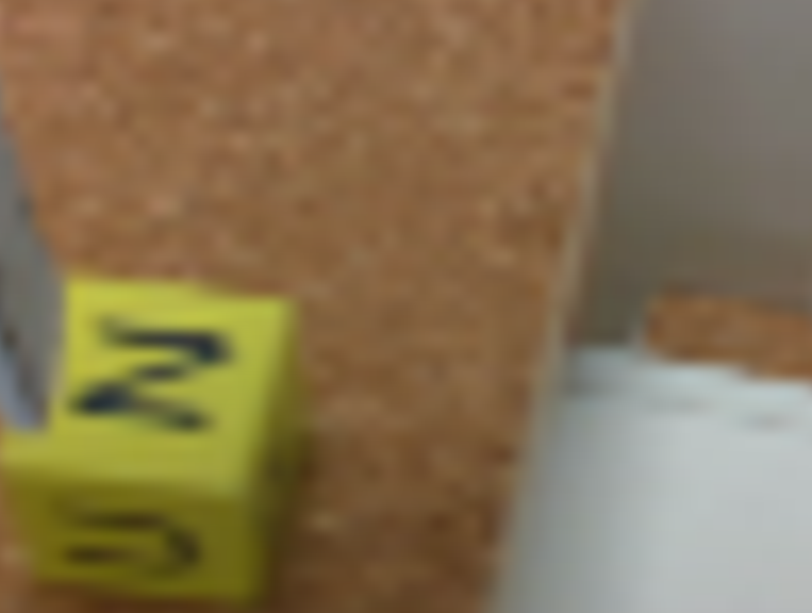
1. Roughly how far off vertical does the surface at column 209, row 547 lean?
3 deg.
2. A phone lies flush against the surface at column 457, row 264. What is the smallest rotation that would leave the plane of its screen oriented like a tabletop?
0 deg.
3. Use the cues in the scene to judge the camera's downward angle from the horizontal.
54 deg.
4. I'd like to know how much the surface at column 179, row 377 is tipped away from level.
1 deg.
